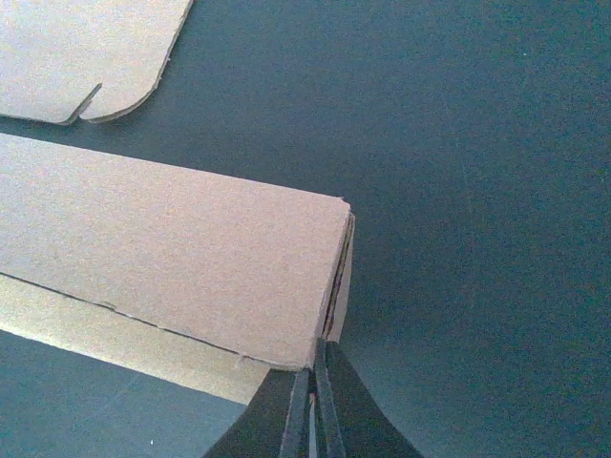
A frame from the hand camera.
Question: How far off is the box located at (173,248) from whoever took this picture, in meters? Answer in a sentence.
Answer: The distance from the camera to the box located at (173,248) is 0.103m.

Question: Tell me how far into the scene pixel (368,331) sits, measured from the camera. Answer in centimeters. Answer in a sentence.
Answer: Pixel (368,331) appears at a camera distance of 27.6cm.

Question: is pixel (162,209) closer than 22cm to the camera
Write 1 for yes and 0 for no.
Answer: 1

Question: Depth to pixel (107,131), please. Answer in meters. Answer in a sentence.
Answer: From where the picture was taken, pixel (107,131) is about 0.360m away.

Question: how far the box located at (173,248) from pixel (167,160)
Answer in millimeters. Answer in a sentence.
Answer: The vector from the box located at (173,248) to pixel (167,160) has a length of 264mm.

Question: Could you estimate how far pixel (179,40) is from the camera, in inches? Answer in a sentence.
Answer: Looking through the camera, pixel (179,40) is about 15.4in away.

